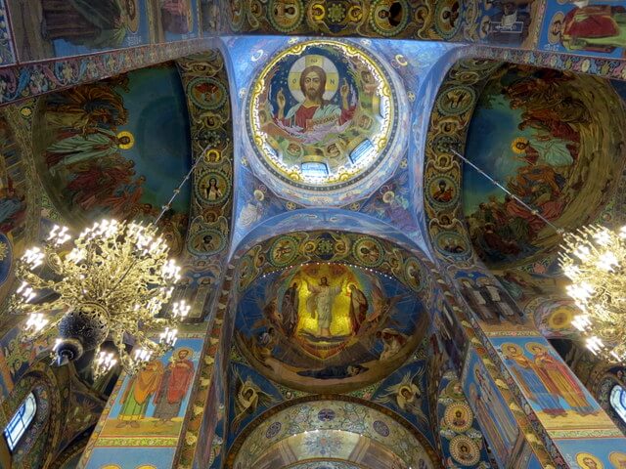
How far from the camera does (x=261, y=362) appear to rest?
40.1ft

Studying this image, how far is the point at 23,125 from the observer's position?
7.91m

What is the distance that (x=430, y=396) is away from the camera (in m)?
11.4

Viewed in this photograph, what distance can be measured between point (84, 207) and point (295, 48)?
22.8ft

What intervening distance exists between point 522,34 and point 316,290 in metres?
8.75

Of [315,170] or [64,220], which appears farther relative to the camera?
[315,170]

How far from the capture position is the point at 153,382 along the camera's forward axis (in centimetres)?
723

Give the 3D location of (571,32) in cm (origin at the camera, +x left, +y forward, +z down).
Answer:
(-334, 555, -260)

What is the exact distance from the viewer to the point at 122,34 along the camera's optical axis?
4.79 metres

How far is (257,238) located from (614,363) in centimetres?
907

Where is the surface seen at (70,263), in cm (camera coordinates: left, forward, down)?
(309, 550, 37)

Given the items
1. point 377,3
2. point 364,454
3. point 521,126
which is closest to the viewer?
point 377,3

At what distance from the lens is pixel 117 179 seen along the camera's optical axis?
32.7ft

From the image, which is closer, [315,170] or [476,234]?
[476,234]

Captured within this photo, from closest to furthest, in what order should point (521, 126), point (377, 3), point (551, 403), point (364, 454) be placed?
1. point (551, 403)
2. point (377, 3)
3. point (521, 126)
4. point (364, 454)

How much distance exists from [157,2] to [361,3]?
4288mm

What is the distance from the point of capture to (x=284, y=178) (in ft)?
40.9

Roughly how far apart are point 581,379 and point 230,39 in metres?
11.8

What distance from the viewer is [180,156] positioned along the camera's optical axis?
34.6 ft

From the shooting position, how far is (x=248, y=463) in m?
11.2

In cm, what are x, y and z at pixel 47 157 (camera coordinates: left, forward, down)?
(533, 863, -154)

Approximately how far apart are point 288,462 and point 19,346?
25.4 feet

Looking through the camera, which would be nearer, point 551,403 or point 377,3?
point 551,403
